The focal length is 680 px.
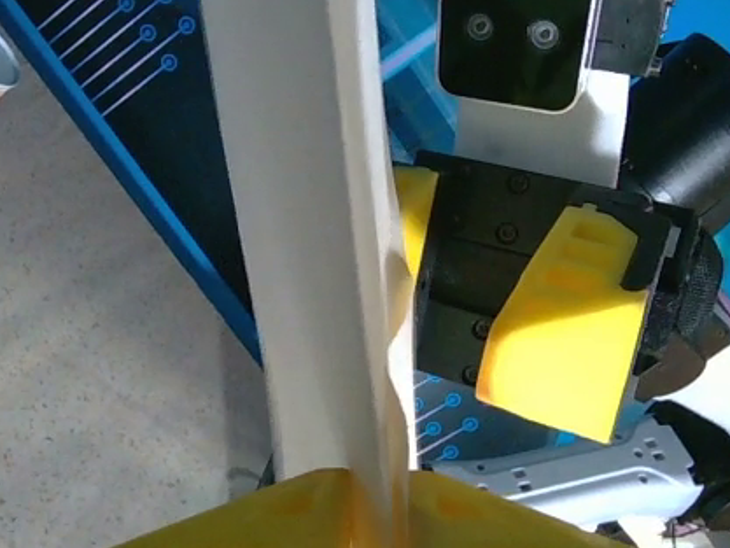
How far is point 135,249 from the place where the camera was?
2.057 feet

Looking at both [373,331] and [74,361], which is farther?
[74,361]

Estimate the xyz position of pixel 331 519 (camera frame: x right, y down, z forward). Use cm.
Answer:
(-0.4, 2.7, 7.6)

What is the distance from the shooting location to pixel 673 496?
464 millimetres

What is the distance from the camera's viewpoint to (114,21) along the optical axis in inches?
27.51

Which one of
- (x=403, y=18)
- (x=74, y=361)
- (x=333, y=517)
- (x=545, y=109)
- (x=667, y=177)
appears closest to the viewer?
(x=333, y=517)

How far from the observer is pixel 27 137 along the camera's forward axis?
0.575 metres

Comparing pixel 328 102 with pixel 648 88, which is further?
pixel 648 88

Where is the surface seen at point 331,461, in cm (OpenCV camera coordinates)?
(-0.5, 2.6, 9.5)

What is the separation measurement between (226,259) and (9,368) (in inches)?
14.76

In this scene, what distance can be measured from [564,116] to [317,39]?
5.35 inches

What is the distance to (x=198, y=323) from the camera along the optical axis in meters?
0.656

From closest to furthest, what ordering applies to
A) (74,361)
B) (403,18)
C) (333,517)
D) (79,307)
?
(333,517)
(74,361)
(79,307)
(403,18)

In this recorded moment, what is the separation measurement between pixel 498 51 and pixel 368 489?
14.0 cm

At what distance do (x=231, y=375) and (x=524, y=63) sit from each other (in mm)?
519

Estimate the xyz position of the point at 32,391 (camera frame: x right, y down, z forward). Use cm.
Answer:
(-20.8, 7.3, 42.5)

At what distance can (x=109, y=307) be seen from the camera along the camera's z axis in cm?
54.3

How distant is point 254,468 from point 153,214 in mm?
291

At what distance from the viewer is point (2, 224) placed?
1.598 ft

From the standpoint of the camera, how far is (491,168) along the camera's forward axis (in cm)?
20.0

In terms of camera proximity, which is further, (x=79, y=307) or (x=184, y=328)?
(x=184, y=328)

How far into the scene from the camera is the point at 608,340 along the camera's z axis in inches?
5.41

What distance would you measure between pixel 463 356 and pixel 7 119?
0.507 metres
